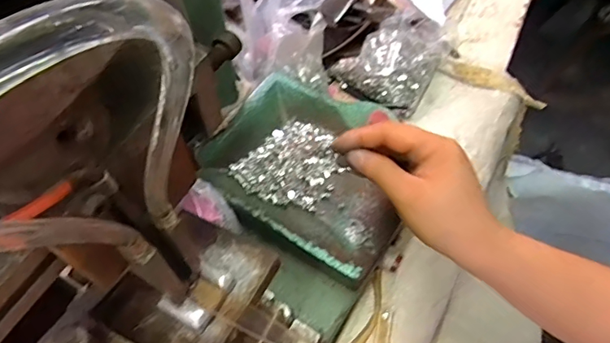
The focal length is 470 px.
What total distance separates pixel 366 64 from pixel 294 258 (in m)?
0.293

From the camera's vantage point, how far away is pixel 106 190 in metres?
0.164

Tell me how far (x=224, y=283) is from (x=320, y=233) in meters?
0.170

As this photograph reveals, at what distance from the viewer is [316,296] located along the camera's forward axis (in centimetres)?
40.8

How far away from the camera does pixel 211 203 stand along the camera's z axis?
409 millimetres

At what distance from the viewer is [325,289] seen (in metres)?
0.410

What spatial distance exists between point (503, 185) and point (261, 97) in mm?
521

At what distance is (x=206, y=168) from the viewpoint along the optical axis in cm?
45.0

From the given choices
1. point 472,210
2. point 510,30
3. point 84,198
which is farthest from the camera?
point 510,30

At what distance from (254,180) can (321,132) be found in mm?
88

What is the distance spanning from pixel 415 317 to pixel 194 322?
27.2 cm

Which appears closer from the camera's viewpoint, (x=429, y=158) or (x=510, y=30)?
(x=429, y=158)

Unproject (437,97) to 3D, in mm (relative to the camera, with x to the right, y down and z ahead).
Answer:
(171, -96, 610)

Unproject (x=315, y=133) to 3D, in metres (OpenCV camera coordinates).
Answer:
(0.010, -0.038, 0.479)

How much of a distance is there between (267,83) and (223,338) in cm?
31.9

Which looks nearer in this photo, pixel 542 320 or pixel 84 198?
pixel 84 198

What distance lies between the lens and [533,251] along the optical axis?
1.113 ft

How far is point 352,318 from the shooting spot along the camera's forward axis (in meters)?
0.439

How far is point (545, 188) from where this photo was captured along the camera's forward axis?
0.800m

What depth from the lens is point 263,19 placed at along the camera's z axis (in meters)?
0.576

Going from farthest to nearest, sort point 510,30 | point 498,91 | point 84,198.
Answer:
1. point 510,30
2. point 498,91
3. point 84,198

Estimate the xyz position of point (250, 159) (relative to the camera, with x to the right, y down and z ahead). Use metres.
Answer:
(-0.054, -0.012, 0.462)

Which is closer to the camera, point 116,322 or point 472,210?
point 116,322
